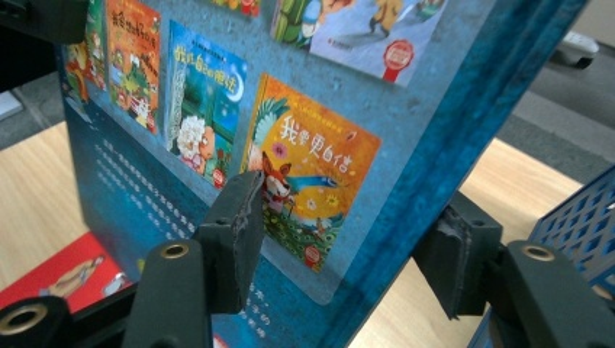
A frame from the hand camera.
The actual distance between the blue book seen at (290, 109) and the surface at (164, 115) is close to 7.0 cm.
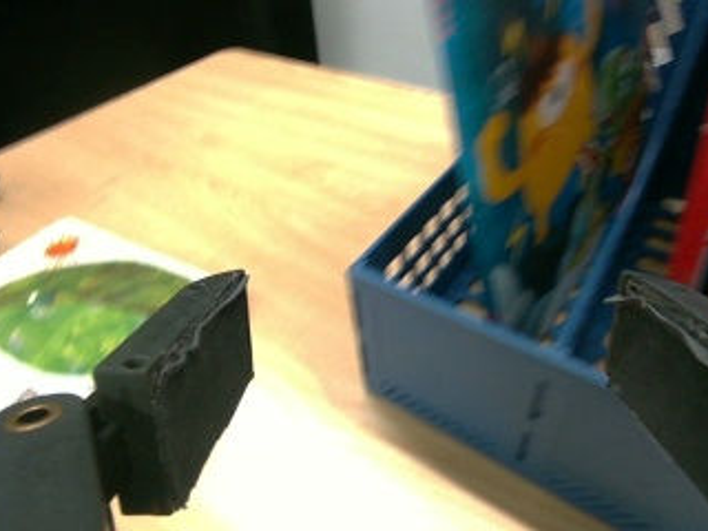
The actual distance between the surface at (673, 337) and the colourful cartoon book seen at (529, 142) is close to 13.7 cm.
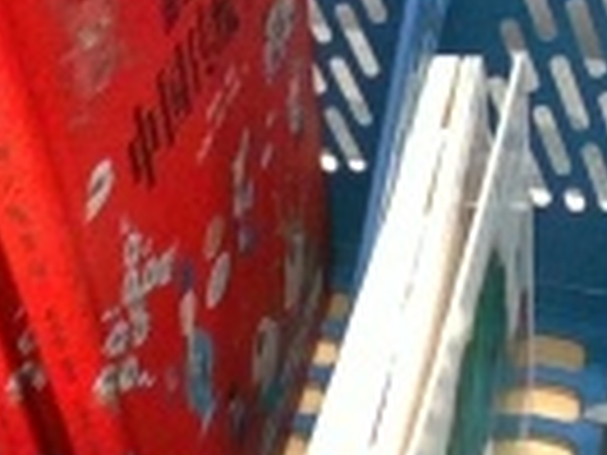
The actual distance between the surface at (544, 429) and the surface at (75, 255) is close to 22.6 cm.
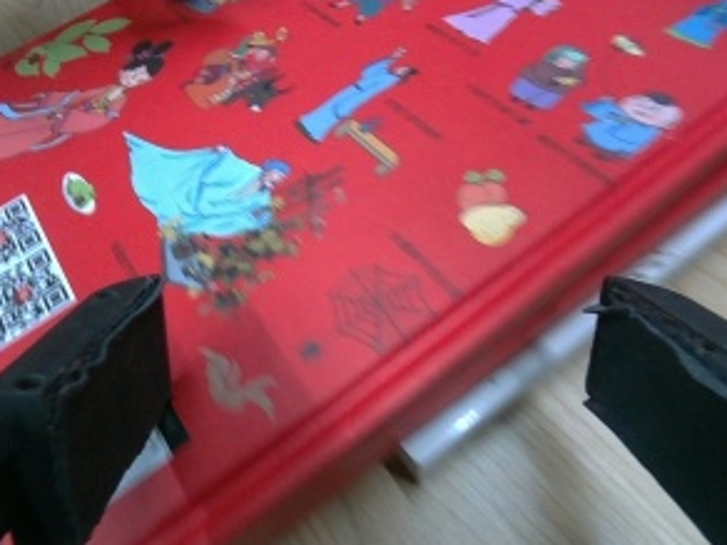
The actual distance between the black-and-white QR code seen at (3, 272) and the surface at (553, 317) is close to 12.6 cm.
